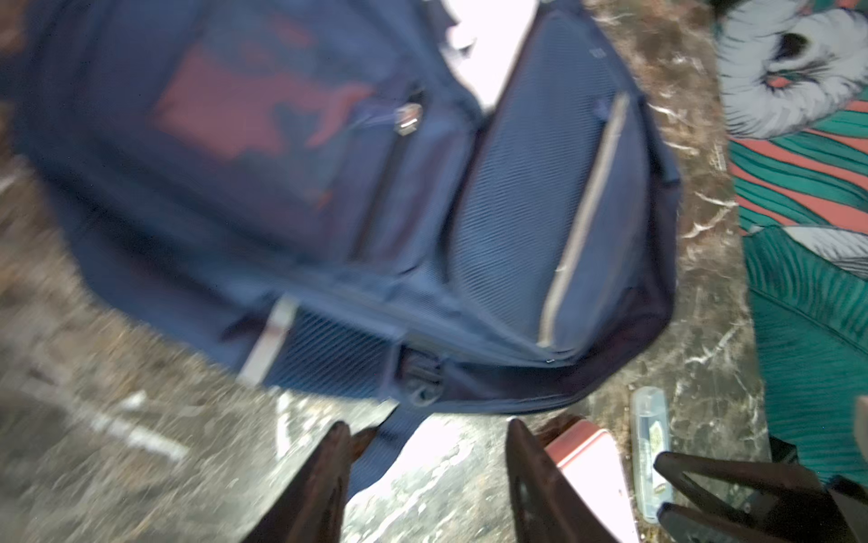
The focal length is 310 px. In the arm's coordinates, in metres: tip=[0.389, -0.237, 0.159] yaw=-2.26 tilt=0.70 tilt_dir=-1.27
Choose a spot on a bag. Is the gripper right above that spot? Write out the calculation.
Bag: pixel (375, 242)
Spot straight below the gripper: (355, 371)
Offset right in the picture ≈ 0.006 m
Offset up in the picture ≈ 0.070 m
Picture right, in the arm's axes = (cos(yaw), sin(yaw)) = (cos(-2.26), sin(-2.26)) = (-0.636, -0.772)
Picture up, in the arm's axes = (-sin(yaw), cos(yaw)) = (0.772, -0.636)
Move = offset right × picture right + offset up × picture up = 0.006 × (-0.636, -0.772) + 0.070 × (0.772, -0.636) = (0.050, -0.049) m
Goal = tip + move = (0.389, -0.237) + (0.050, -0.049) = (0.439, -0.286) m
Distance to move = √(0.050² + (-0.049)²) = 0.070 m
Lined up (within 0.02 m)? 0.070 ≥ 0.02, so no
